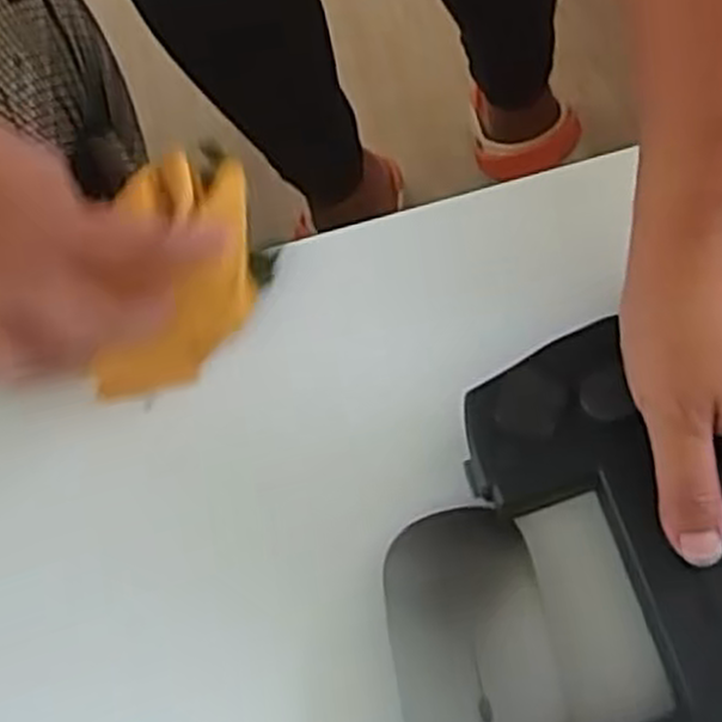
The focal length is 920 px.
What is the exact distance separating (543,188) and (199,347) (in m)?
0.169

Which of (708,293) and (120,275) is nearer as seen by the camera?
(708,293)

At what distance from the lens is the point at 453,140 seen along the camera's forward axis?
3.033 ft

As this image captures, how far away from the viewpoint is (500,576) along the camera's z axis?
13.73 inches

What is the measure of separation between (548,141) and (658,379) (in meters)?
0.548

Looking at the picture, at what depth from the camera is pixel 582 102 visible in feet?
2.930

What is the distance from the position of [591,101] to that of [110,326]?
0.666 meters

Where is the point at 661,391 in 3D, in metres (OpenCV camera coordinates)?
(0.101, 0.010, 0.302)

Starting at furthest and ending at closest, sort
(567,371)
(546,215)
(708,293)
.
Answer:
(546,215), (567,371), (708,293)

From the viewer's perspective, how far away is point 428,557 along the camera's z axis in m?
0.359

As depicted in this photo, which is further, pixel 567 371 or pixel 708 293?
pixel 567 371

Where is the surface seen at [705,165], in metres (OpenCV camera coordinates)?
(0.111, -0.063, 0.279)

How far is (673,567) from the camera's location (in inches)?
12.55

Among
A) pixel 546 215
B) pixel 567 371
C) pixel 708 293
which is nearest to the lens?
pixel 708 293

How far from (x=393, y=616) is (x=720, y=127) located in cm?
21.0

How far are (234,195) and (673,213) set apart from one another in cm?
19.9

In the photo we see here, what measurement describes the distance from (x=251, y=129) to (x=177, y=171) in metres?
0.296

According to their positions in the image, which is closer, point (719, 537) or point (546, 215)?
point (719, 537)

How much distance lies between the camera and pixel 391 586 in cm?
35.8

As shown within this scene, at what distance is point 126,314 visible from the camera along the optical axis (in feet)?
1.199

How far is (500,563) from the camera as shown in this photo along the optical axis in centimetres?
35.1

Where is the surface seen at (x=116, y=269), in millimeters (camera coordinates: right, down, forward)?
(-91, -36, 361)

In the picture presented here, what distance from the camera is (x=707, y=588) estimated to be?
315 mm
